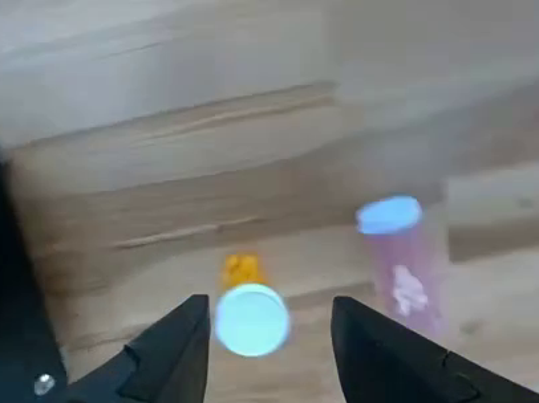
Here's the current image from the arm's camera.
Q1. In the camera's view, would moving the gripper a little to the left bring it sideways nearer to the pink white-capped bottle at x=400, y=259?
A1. no

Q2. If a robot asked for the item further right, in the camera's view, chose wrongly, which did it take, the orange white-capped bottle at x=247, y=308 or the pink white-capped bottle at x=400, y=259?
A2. the orange white-capped bottle

